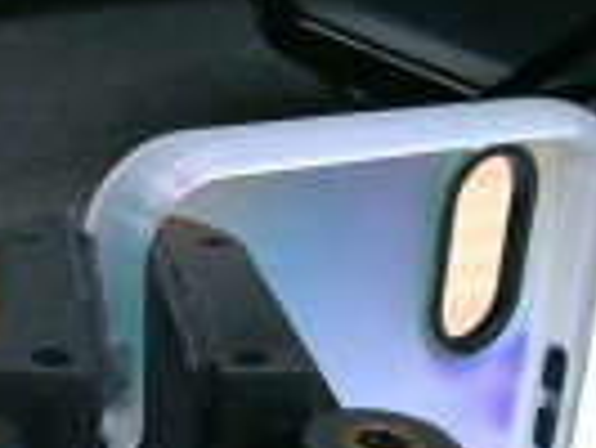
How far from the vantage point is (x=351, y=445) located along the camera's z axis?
7.6 cm

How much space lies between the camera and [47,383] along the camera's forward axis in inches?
3.08

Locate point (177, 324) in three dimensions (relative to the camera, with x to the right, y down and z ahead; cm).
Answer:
(-1.1, 0.9, 8.7)

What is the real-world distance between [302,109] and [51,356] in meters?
1.49

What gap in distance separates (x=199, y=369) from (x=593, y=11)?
937mm

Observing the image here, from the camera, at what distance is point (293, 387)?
0.269ft

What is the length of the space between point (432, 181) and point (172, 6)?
1.68 metres

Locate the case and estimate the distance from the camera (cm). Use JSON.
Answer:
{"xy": [387, 271], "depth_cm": 13.9}

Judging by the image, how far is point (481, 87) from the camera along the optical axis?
856 millimetres

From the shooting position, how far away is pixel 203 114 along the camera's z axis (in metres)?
1.51

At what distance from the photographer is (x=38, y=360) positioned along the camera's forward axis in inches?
3.21

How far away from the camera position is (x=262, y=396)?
0.266 ft

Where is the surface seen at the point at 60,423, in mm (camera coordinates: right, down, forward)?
(-20, 17, 79)

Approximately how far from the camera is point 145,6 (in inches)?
68.30
